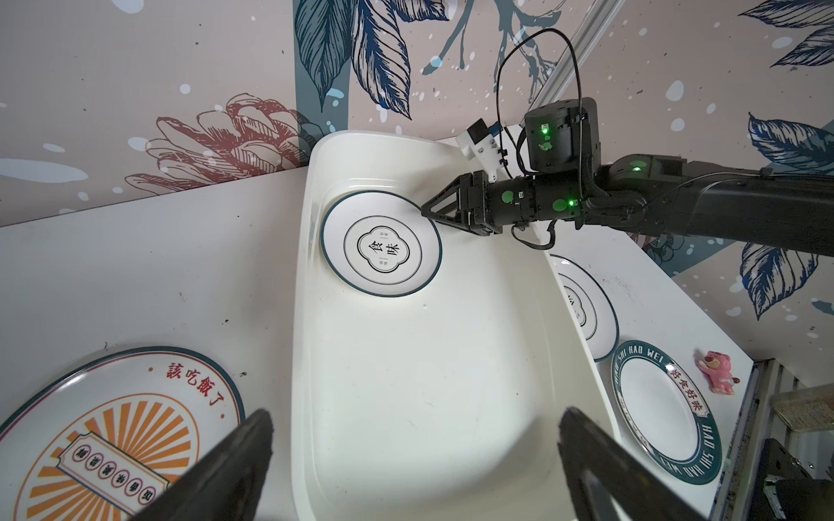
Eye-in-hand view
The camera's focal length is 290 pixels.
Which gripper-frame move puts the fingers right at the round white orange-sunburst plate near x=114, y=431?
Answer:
Left by 259 millimeters / down by 155 millimeters / forward by 105 millimeters.
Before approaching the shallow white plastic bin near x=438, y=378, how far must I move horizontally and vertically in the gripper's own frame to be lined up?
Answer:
Right by 32 millimeters / down by 204 millimeters.
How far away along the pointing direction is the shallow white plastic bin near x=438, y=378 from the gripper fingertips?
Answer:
199 millimeters.
